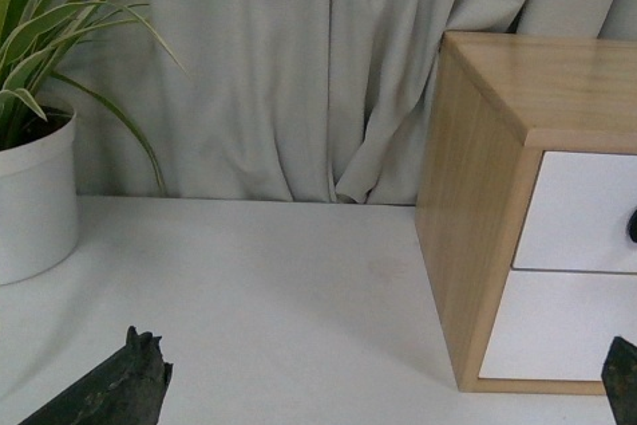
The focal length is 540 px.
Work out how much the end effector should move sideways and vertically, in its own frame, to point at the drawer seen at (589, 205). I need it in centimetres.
14.5 centimetres right; 6.3 centimetres down
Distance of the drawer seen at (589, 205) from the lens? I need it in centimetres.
31.4 centimetres
